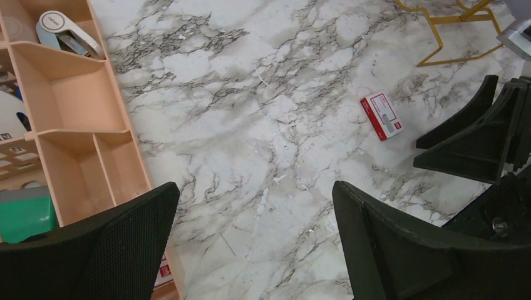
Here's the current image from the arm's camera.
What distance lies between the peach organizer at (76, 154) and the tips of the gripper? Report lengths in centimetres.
22.3 centimetres
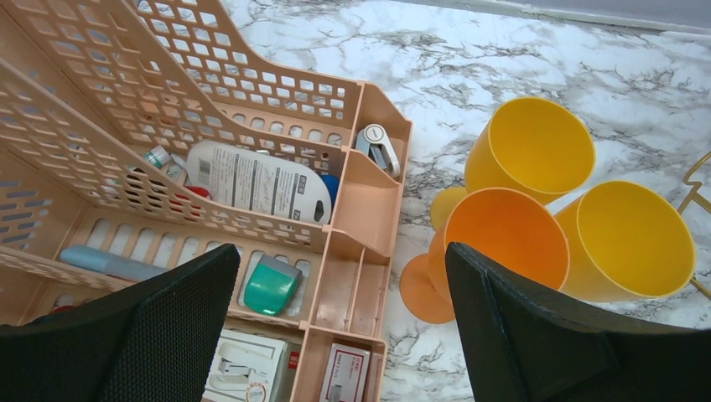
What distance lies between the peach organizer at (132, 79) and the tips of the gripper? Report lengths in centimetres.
26.9 centimetres
